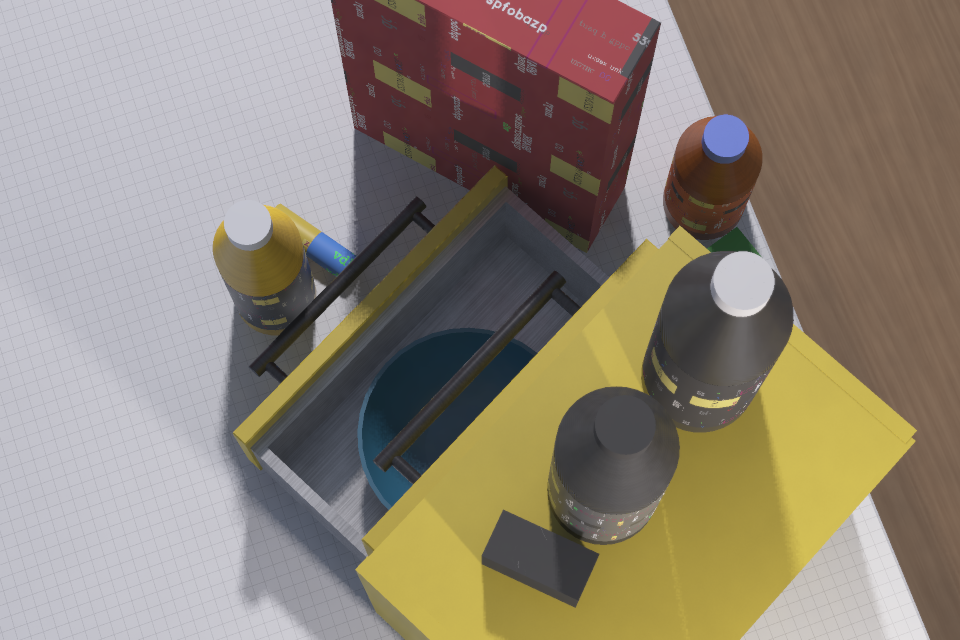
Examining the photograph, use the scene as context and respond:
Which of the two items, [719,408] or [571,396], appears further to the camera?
[571,396]

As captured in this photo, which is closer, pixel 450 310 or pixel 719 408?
pixel 719 408

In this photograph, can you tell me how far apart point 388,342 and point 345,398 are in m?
0.05

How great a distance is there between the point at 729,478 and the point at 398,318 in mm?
287

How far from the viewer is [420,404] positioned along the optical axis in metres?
1.35

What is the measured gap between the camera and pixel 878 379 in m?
2.03

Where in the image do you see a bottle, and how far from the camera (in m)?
(263, 266), 1.257 m

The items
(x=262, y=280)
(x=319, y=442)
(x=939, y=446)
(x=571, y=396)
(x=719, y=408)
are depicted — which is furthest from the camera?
(x=939, y=446)

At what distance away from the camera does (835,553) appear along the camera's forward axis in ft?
4.43

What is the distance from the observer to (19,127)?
1432 millimetres

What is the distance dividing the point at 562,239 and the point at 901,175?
872 mm

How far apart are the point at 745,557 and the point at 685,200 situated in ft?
1.03

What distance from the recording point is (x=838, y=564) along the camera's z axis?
4.422ft

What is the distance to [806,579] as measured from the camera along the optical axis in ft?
4.41

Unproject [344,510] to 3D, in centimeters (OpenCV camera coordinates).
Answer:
(-9.4, 13.2, 134.4)

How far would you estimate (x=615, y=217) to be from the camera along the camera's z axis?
1413 mm

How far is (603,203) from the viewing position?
1339 millimetres

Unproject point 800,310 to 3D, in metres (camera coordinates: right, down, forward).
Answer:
(0.339, -0.010, 2.047)
